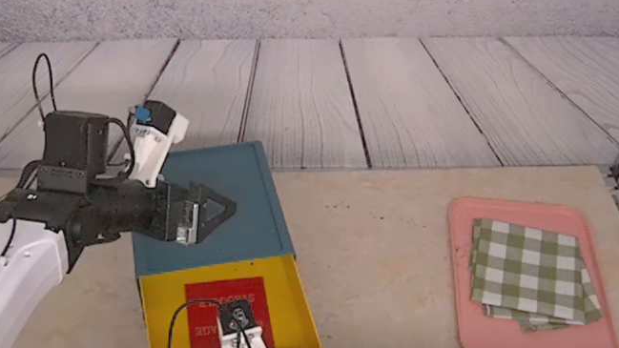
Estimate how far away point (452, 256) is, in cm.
110.7
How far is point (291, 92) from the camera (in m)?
1.157
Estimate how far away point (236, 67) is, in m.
1.125
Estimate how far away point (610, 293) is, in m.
1.070
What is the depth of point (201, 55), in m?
1.104
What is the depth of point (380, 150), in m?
1.246
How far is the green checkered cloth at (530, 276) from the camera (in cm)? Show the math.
True size: about 18.3 cm
Edge pixels: (467, 268), (593, 285)
Size in the image = sqrt((593 - 467)^2 + (285 - 268)^2) = 127 px
Focal length: about 720 px
Depth = focal length * true size / size in the image = 720 * 18.3 / 127 = 103.7 cm
